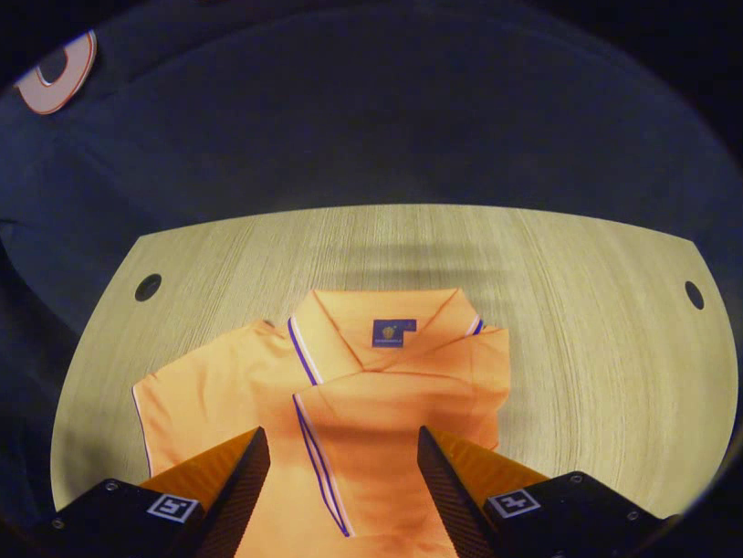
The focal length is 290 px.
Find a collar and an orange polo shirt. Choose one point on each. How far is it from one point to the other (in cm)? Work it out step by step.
Collar: pixel (339, 321), depth ≈ 28.6 cm
Orange polo shirt: pixel (380, 364), depth ≈ 25.5 cm
Gap in the image plane ≈ 5.6 cm
Depth gap = 28.6 - 25.5 = 3.1 cm
Distance = √(gap in the image plane² + depth gap²) = √(5.6² + 3.1²) = 6.4 cm
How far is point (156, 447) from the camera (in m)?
0.24
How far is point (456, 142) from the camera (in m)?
0.24
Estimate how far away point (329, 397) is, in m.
0.25
